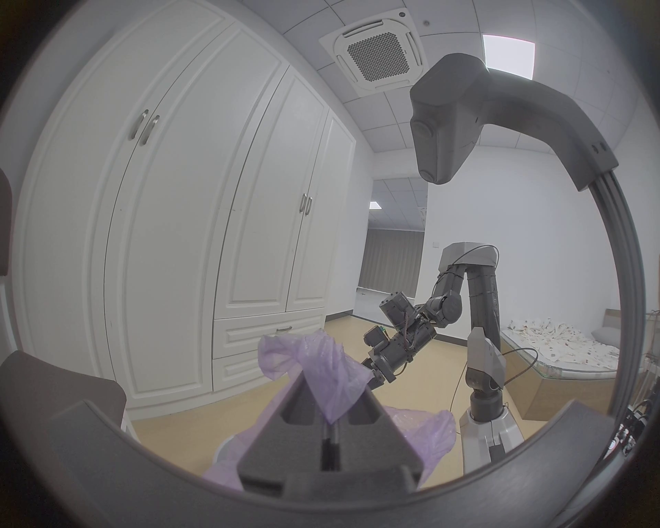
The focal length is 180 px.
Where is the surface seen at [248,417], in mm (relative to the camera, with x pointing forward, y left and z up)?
(600, 366, -686)

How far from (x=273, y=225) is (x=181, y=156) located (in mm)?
477

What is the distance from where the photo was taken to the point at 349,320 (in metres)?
2.622

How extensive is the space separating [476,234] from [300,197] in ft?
7.757

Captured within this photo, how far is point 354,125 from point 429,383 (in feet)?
10.654

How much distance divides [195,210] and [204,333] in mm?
466

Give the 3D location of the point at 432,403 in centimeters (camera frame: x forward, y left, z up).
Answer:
(85.2, -65.7, -88.0)

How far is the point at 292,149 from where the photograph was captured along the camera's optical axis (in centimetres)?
80.7

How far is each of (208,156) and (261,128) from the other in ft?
0.948

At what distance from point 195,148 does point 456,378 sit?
214.7cm

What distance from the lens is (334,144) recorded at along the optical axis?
3.552 feet

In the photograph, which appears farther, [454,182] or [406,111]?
[454,182]

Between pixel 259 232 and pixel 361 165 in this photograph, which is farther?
pixel 361 165

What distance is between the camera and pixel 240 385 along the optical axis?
0.741m

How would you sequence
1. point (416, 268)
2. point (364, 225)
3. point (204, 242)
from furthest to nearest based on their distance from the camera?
point (416, 268), point (364, 225), point (204, 242)

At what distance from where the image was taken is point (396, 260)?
5586 millimetres

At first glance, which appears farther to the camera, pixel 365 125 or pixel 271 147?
pixel 365 125

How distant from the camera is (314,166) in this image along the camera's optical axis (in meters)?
0.957

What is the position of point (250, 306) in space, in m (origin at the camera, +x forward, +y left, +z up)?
(0.759, 0.362, -0.190)

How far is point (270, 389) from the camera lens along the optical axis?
842 millimetres

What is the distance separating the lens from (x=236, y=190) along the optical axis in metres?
0.625

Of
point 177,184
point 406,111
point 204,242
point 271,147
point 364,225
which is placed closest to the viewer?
point 177,184

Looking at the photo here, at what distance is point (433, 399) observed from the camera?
88.5 cm
